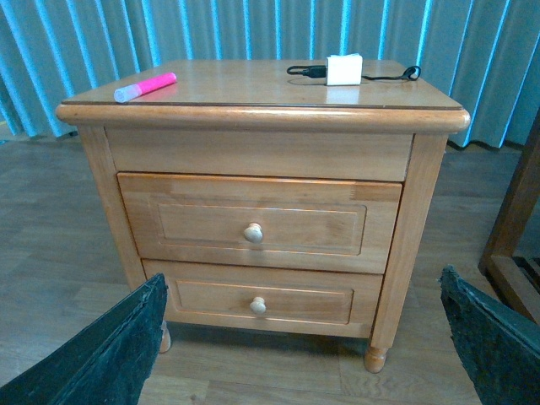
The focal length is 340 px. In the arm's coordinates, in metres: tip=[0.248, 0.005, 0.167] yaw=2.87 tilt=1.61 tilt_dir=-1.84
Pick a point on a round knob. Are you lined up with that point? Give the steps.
Round knob: at (254, 234)
Going straight down, the gripper lands: below the picture
Error right in the picture: about -0.036 m
Error up in the picture: about 0.305 m
Picture right, in the arm's axes = (cos(yaw), sin(yaw)) = (cos(2.87), sin(2.87)) = (-0.963, 0.268)
Picture up, in the arm's axes = (-sin(yaw), cos(yaw)) = (-0.268, -0.963)
Move = error right * picture right + error up * picture up = -0.036 * (-0.963, 0.268) + 0.305 * (-0.268, -0.963) = (-0.047, -0.303) m
Goal = tip + move = (0.248, 0.005) + (-0.047, -0.303) = (0.201, -0.298) m
Distance to move = sqrt((-0.047)^2 + (-0.303)^2) = 0.307 m
Lined up (within 0.02 m)? 0.307 >= 0.02, so no
